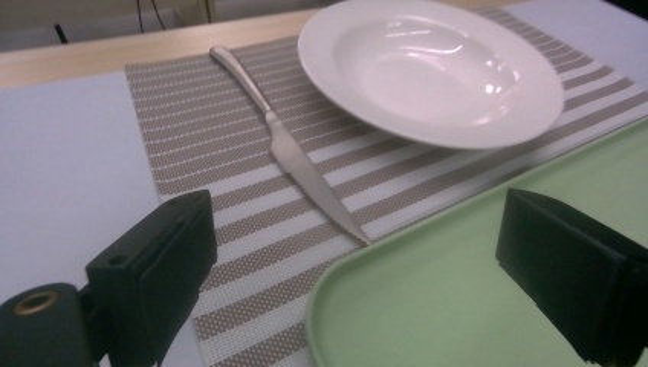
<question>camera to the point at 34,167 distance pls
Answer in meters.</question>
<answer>0.206 meters</answer>
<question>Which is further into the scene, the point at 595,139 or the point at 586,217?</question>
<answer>the point at 595,139</answer>
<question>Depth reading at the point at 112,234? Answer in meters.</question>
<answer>0.182 meters</answer>
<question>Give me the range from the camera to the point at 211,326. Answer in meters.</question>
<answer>0.158 meters</answer>
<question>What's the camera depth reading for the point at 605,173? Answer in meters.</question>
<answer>0.243 meters</answer>
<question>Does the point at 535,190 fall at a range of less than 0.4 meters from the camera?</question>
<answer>yep</answer>
